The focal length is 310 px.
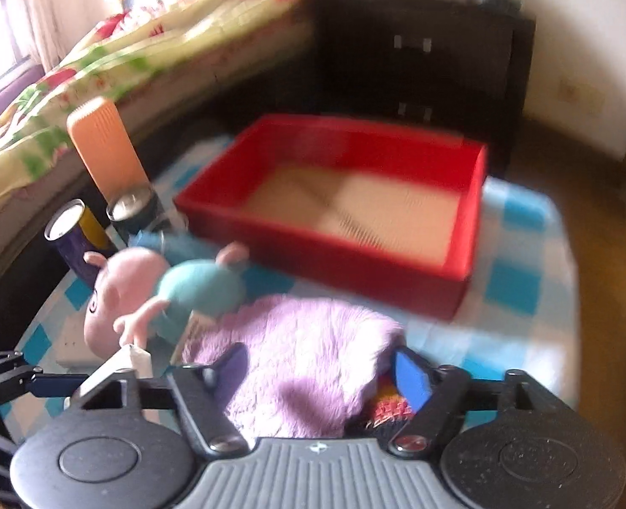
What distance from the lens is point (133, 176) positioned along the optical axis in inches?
11.70

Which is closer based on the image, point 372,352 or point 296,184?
point 372,352

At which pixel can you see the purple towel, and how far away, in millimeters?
[310,351], 164 millimeters

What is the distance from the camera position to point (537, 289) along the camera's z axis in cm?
24.2

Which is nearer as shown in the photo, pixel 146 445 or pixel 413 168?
pixel 146 445

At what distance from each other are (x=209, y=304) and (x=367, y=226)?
18.5 cm

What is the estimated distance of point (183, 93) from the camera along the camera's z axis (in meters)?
0.487

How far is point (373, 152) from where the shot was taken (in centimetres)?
35.6

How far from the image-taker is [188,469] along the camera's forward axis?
0.144ft

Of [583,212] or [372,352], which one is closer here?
[372,352]

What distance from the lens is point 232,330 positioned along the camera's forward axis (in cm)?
20.1

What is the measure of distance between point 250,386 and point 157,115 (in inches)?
19.64

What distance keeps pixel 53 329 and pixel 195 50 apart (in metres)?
0.498

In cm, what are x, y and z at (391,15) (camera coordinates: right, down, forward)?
(17.6, -55.8, 55.7)

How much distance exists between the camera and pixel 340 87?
2.588ft

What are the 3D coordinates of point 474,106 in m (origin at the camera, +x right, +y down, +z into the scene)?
(0.374, -0.354, 0.611)

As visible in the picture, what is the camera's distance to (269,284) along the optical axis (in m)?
0.295

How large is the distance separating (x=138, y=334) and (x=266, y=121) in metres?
0.312
